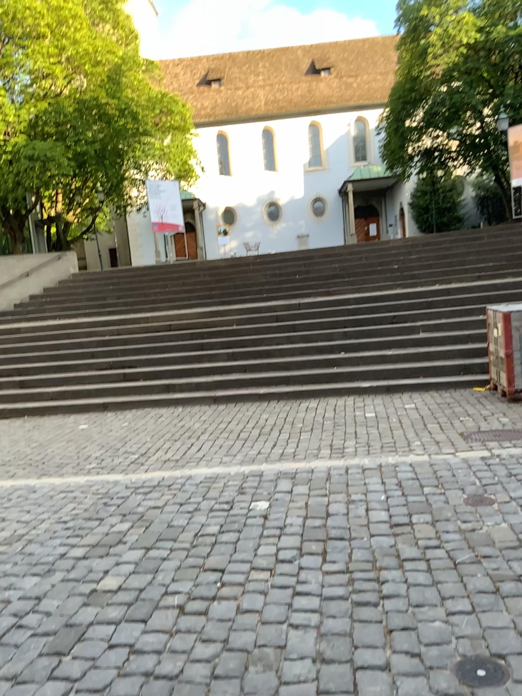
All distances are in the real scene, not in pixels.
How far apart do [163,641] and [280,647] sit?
49 centimetres

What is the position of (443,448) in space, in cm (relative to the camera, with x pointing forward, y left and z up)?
(484, -153, -91)

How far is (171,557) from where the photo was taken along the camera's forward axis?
3188mm

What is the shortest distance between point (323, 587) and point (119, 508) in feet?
6.50

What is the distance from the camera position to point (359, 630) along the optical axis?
229cm

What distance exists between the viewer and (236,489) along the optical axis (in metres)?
4.38

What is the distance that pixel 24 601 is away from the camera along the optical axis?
2.83 meters

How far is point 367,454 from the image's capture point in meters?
4.91

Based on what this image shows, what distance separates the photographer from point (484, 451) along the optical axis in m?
4.66

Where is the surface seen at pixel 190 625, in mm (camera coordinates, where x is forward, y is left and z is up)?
(2445, 294, -1206)

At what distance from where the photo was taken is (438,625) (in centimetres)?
227

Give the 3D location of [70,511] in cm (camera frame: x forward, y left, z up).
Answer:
(420, 137, -124)

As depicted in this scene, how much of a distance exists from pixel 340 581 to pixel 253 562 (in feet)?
1.66

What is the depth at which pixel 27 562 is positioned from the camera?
3305 mm

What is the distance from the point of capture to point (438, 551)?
2.97m
